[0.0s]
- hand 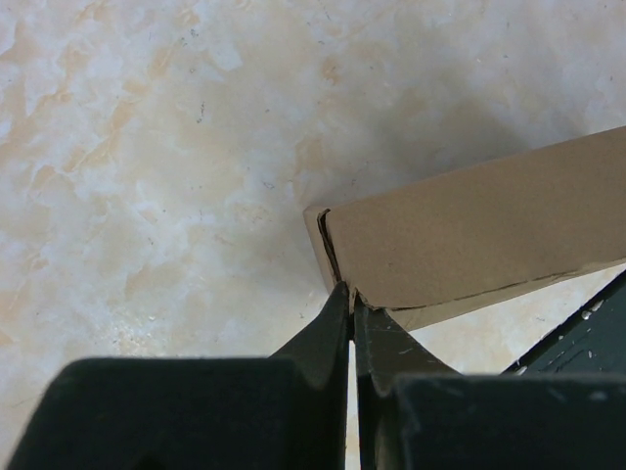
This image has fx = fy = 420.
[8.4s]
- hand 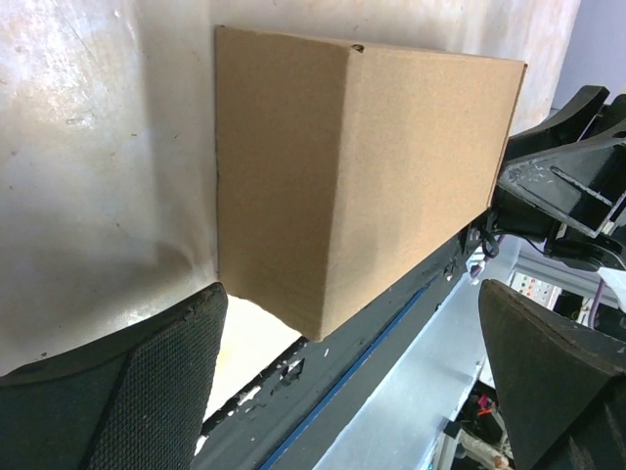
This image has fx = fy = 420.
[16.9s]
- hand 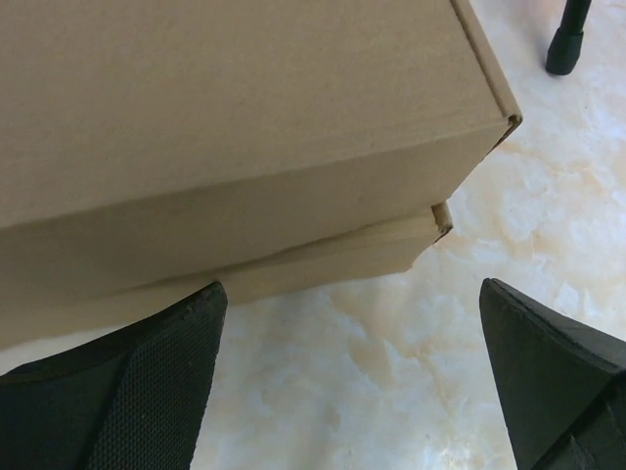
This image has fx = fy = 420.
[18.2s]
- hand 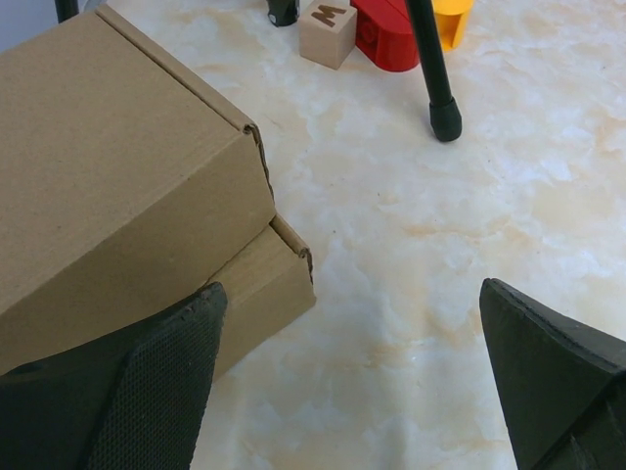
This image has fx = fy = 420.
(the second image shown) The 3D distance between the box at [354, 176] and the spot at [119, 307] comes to 8.4 centimetres.
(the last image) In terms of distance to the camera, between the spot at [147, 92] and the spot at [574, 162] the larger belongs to the spot at [574, 162].
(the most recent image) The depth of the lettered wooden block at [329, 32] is 27.4 centimetres.
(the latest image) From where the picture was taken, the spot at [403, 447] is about 18.7 centimetres away.
